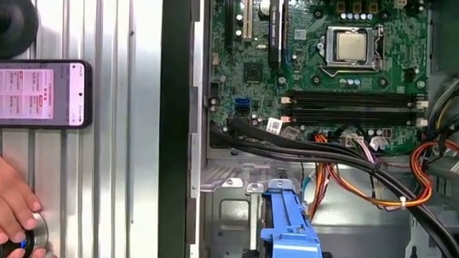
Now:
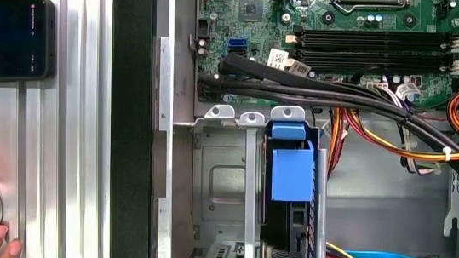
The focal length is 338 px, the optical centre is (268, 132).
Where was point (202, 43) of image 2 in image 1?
[213, 101]
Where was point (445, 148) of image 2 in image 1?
[402, 197]
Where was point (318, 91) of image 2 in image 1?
[306, 151]
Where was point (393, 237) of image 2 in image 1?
[368, 257]
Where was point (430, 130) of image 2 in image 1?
[392, 181]
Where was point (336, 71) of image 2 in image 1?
[322, 124]
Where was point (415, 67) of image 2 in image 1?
[386, 122]
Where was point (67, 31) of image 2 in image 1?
[101, 87]
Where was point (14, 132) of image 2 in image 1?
[57, 169]
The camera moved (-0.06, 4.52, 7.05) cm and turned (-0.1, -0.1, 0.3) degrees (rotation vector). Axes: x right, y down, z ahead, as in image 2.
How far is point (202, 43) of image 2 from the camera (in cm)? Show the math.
Same point in image 1: (213, 101)
Lens distortion: small
Corrected for the turn = (213, 101) rotated by (0.1, 0.1, -0.3) degrees = (213, 101)
Parallax in y = 101 - 43 = 58 px
Pixels from centre = 101 - 132 = -31 px
Depth = (focal length · move down - pixels from centre · move ahead) / parallax = (338 · 4.52 - (-31) · 7.05) / 58 = (1527.76 - (-218.55)) / 58 = 1746.31 / 58 = 30.1 cm
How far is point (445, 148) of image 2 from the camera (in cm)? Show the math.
Same point in image 1: (402, 197)
Lens distortion: small
Corrected for the turn = (402, 197) rotated by (0.1, 0.1, -0.3) degrees = (403, 196)
Parallax in y = 196 - 148 = 48 px
Pixels from centre = 196 - 132 = 64 px
Depth = (focal length · move down - pixels from centre · move ahead) / parallax = (338 · 4.52 - 64 · 7.05) / 48 = (1527.76 - 451.2) / 48 = 1076.56 / 48 = 22.4 cm
